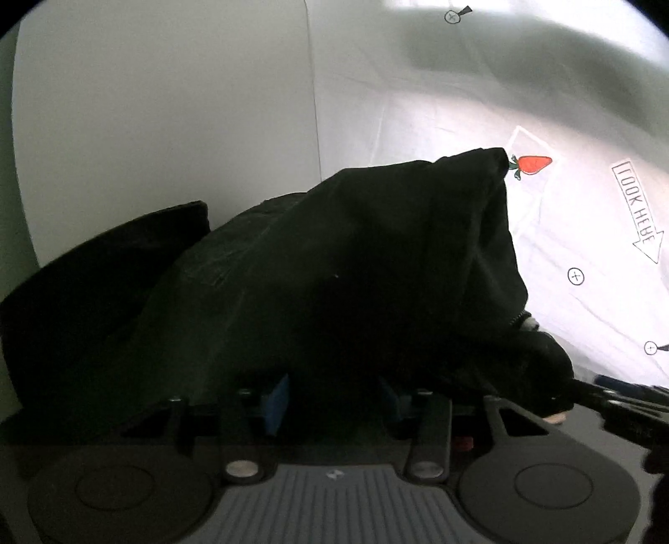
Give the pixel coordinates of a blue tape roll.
no blue tape roll visible
Tell me the distance from the viewpoint to the surface at [589, 320]. Give it in cm. Roughly is fine. Digits only.
39
How far into the scene is the surface at [417, 80], counting from the camera? Give it in cm. Roughly is fine. Digits only.
43
Where in the image do you see a white sheet, and how far from the camera (in cm)?
[565, 234], 38 cm
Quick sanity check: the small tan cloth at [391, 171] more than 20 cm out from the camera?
no small tan cloth in this image
